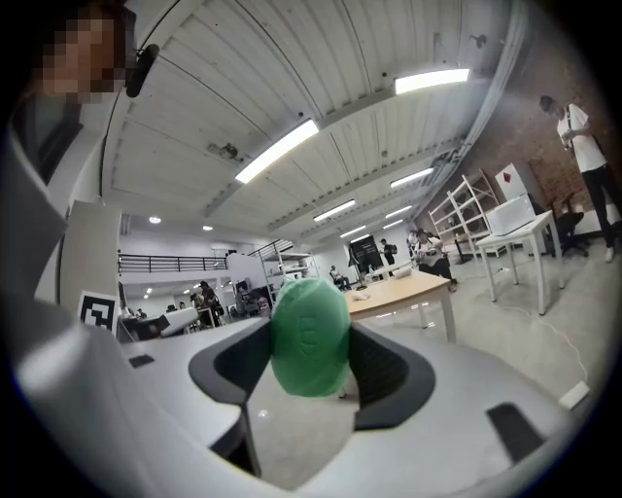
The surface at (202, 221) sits 2.67 m from the camera.
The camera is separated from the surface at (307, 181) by 2.91 m.
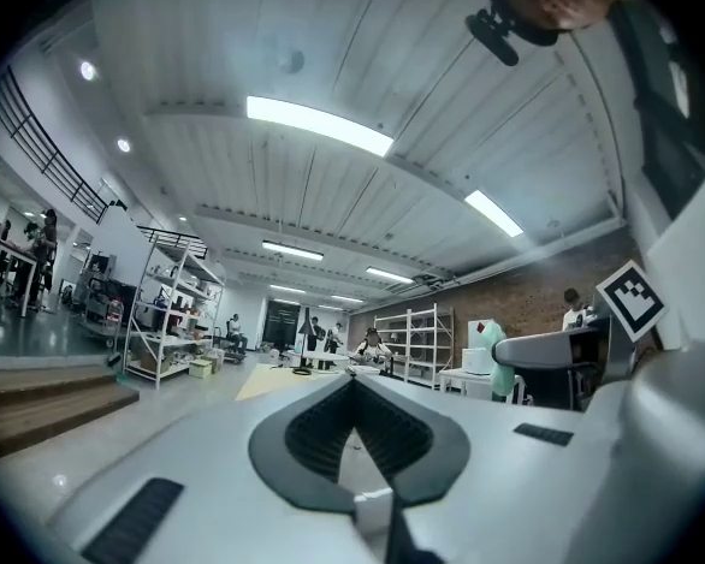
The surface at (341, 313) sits 6.27 m from the camera.
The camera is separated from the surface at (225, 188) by 2.31 m.
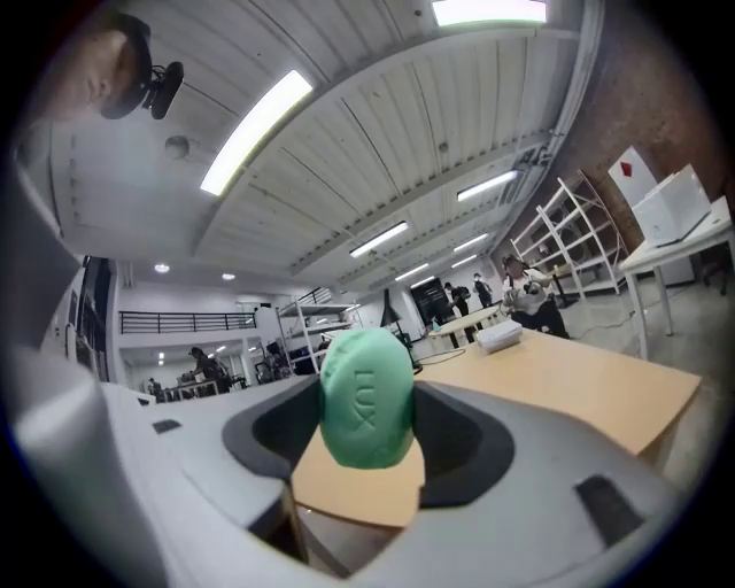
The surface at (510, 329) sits 0.62 m from the camera.
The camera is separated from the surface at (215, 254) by 2.26 m.
